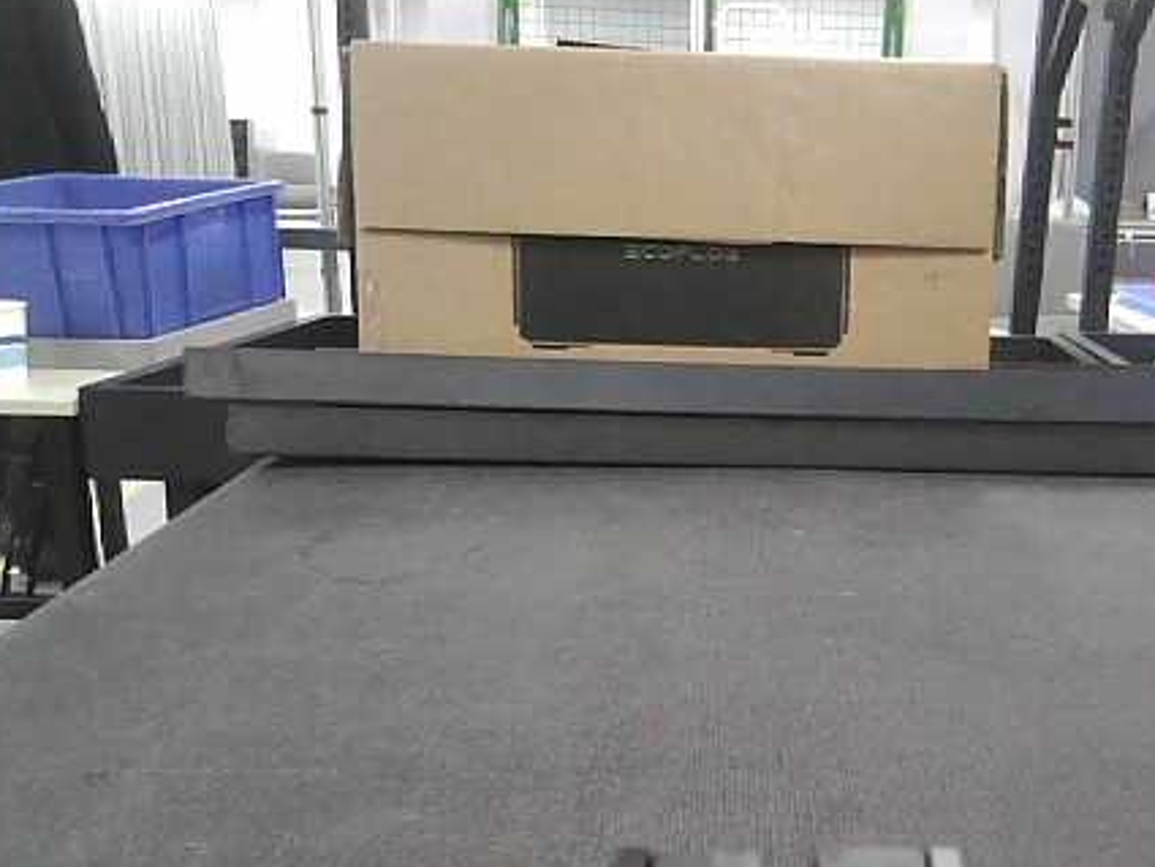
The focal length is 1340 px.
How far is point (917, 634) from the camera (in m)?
0.657
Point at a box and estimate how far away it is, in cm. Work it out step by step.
Pixel: (672, 199)
Endpoints: (671, 361), (681, 54)
Size in pixels = √((681 - 671)² + (361 - 54)²) = 307 px
Real size ≈ 21.1 cm
Distance from the camera = focal length · real size / size in pixels = 1340 · 21.1 / 307 = 92.1 cm
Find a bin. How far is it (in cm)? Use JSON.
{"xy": [101, 251], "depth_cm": 146.7}
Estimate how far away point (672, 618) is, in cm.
67.1
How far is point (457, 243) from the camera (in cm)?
95.4
